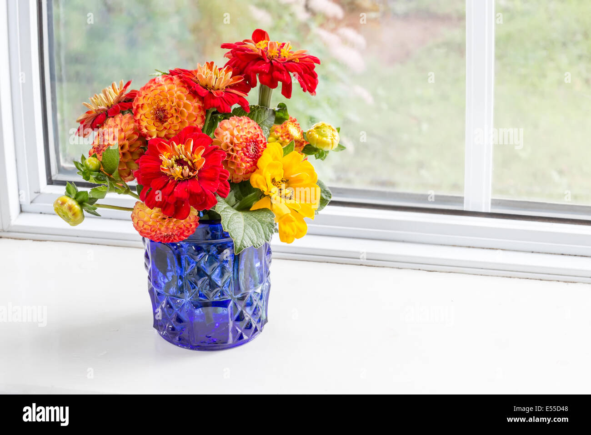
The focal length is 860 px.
the yellow flower at [287, 189] physical width: 6.7 centimetres.
the red zinnia flower at [272, 63] max extent: 7.1 centimetres.
the blue glass vase at [207, 289] width, estimated: 8.7 centimetres.
the flower bouquet est. width: 21.3 centimetres.
